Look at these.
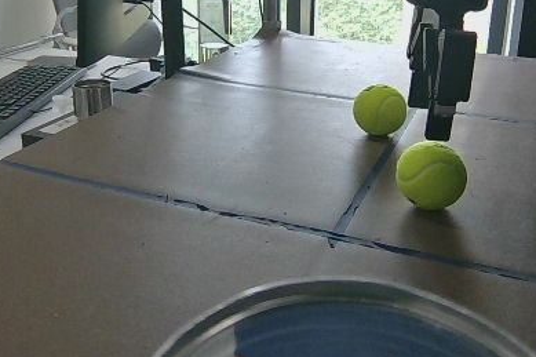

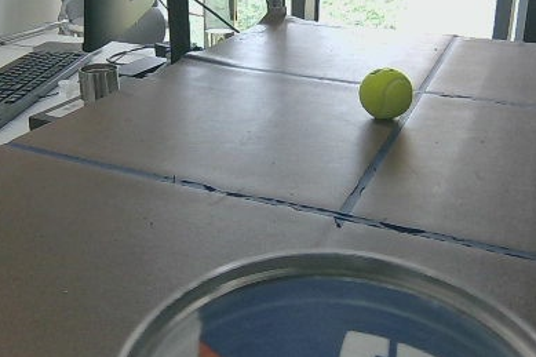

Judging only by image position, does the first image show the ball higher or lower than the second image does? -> Lower
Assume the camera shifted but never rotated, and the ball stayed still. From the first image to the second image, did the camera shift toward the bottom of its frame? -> Yes
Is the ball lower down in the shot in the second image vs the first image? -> No
